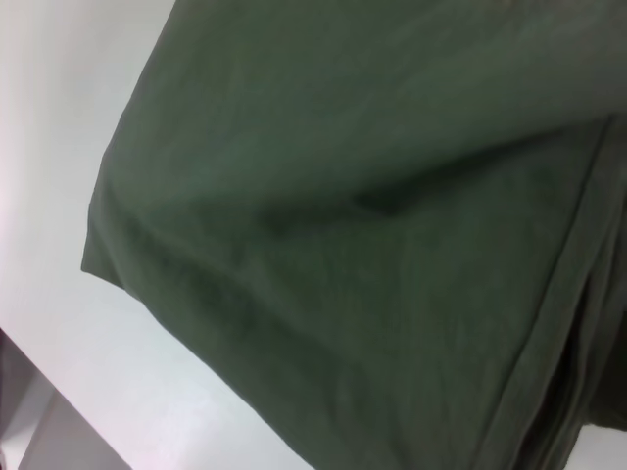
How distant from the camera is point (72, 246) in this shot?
365mm

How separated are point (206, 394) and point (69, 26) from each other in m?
0.249

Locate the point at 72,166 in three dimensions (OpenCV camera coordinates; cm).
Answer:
(-15.2, -4.3, 36.9)

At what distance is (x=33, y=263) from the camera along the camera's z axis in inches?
15.15

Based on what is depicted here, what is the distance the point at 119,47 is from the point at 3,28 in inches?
5.24

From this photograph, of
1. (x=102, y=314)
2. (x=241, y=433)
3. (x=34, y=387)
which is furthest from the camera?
(x=34, y=387)

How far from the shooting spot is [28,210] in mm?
392

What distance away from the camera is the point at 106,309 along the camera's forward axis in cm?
34.5

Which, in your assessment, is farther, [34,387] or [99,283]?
[34,387]

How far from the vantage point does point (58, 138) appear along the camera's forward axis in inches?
14.91

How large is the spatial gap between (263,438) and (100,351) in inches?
4.79

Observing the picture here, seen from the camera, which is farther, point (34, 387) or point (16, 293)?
point (34, 387)

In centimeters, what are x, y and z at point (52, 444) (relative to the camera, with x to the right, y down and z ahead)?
(-35.3, 27.4, 79.2)

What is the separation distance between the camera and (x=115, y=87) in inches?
13.80

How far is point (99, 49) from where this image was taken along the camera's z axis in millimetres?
360

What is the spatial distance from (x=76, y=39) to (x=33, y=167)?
88 mm

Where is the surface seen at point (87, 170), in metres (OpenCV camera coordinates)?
(-0.140, -0.040, 0.361)

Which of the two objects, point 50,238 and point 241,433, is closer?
point 241,433

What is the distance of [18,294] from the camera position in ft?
1.284

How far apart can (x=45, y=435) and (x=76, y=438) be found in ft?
0.162

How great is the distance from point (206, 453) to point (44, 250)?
173mm

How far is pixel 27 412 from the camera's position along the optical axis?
75.1 cm

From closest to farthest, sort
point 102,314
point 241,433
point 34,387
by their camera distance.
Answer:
point 241,433
point 102,314
point 34,387
